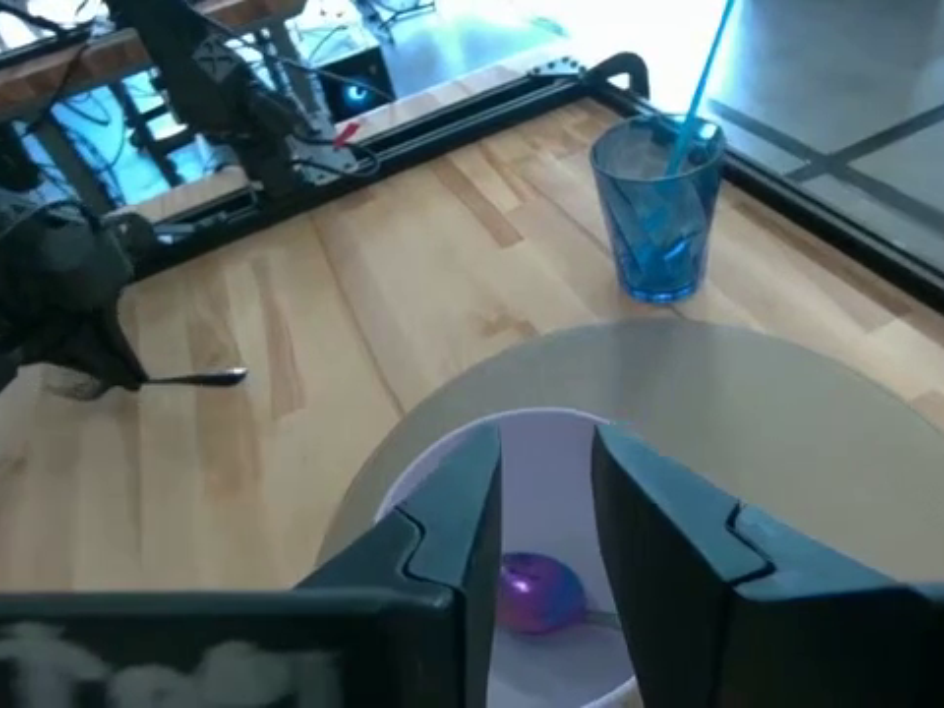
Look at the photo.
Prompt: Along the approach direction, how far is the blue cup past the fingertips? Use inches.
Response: Around 12.9 inches forward.

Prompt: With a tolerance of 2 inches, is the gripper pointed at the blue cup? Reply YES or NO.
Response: NO

